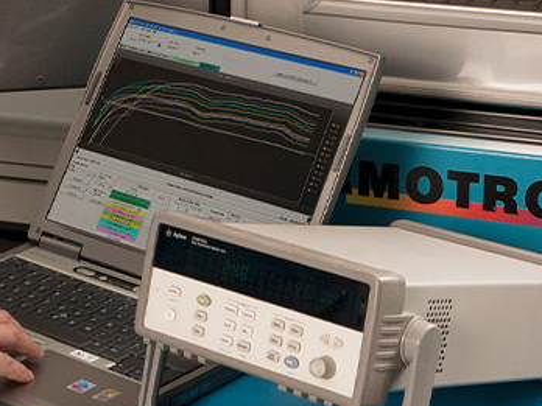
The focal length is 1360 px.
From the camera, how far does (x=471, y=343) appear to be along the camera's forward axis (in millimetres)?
1168

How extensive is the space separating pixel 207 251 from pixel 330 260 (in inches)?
5.0

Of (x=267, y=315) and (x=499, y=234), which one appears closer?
(x=267, y=315)

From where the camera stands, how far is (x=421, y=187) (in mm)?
1583

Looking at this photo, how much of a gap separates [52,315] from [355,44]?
49 cm

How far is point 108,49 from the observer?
5.35 feet

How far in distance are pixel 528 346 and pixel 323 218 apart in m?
0.30

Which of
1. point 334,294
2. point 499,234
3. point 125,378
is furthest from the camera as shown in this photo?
point 499,234

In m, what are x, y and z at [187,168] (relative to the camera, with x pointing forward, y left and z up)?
(1.55, 0.10, 0.04)

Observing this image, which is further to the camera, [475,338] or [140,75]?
[140,75]

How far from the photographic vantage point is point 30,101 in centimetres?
200

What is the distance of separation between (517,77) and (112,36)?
480mm

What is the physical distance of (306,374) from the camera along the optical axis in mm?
1085

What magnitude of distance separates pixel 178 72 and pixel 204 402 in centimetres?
44

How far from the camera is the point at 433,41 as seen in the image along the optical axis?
158cm

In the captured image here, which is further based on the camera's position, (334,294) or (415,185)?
(415,185)

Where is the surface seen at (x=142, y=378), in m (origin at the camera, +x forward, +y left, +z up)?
(1.25, 0.12, -0.16)

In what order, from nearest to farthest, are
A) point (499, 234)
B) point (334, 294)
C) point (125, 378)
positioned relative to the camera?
point (334, 294), point (125, 378), point (499, 234)

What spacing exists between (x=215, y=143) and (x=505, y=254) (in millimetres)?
364

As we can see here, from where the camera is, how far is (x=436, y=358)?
1075 millimetres

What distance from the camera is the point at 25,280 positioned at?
1.51m

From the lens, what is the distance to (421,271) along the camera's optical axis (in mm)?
1143

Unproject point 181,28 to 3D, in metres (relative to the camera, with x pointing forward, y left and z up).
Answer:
(1.59, 0.11, 0.20)
